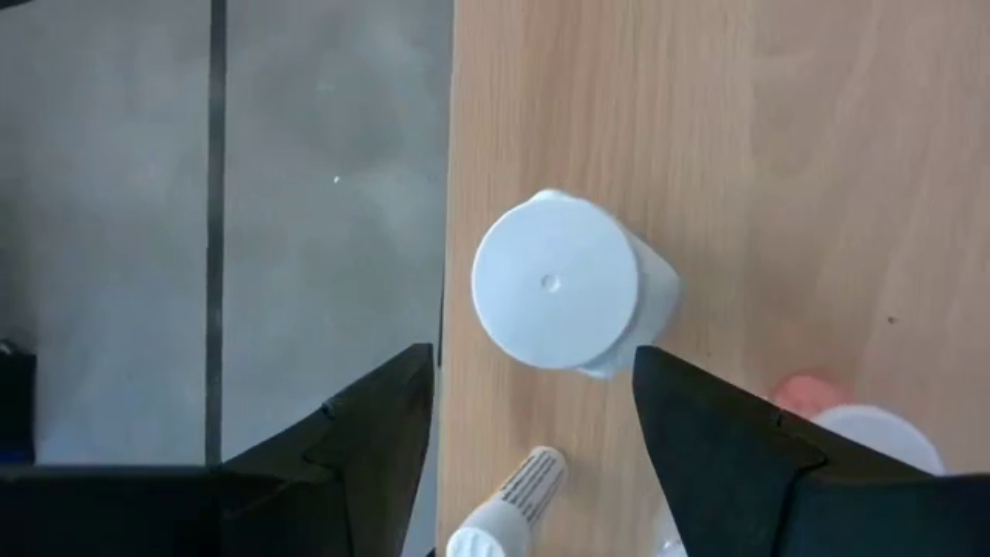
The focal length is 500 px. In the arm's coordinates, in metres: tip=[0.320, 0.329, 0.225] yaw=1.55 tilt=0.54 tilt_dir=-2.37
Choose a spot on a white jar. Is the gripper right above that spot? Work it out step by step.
White jar: pixel (560, 302)
Spot straight below the gripper: (548, 368)
Offset right in the picture ~ 0.003 m
Offset up in the picture ~ 0.015 m
Picture right, in the arm's axes = (cos(yaw), sin(yaw)) = (cos(1.55), sin(1.55)) = (0.021, 1.000)
Picture up, in the arm's axes = (-sin(yaw), cos(yaw)) = (-1.000, 0.021)
Move = offset right * picture right + offset up * picture up = 0.003 * (0.021, 1.000) + 0.015 * (-1.000, 0.021) = (-0.015, 0.003) m
Target = tip + move = (0.320, 0.329) + (-0.015, 0.003) = (0.305, 0.332) m
Length of the move = sqrt((-0.015)**2 + 0.003**2) = 0.015 m
Lined up (within 0.02 m)? 0.015 < 0.02, so yes
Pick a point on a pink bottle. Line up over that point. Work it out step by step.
Pink bottle: pixel (805, 393)
Spot straight below the gripper: (548, 368)
Offset right in the picture ~ 0.061 m
Offset up in the picture ~ -0.016 m
Picture right, in the arm's axes = (cos(yaw), sin(yaw)) = (cos(1.55), sin(1.55)) = (0.021, 1.000)
Picture up, in the arm's axes = (-sin(yaw), cos(yaw)) = (-1.000, 0.021)
Move = offset right * picture right + offset up * picture up = 0.061 * (0.021, 1.000) + (-0.016) * (-1.000, 0.021) = (0.017, 0.061) m
Target = tip + move = (0.320, 0.329) + (0.017, 0.061) = (0.337, 0.390) m
Length of the move = sqrt(0.017**2 + 0.061**2) = 0.063 m
Lined up before moving (within 0.02 m)? 0.063 >= 0.02, so no
